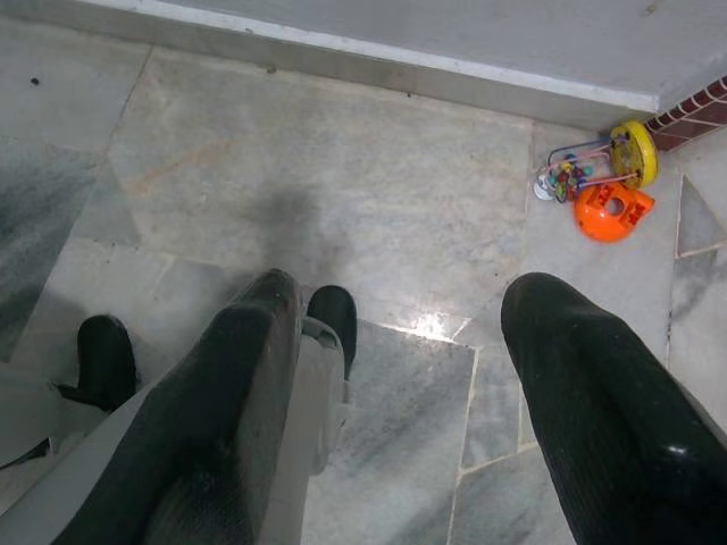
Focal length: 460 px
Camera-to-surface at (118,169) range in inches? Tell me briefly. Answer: About 25.8 inches.
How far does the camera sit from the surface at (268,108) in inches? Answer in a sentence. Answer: I'd say 25.6 inches.
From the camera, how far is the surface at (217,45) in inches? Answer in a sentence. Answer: It's roughly 24.6 inches from the lens.
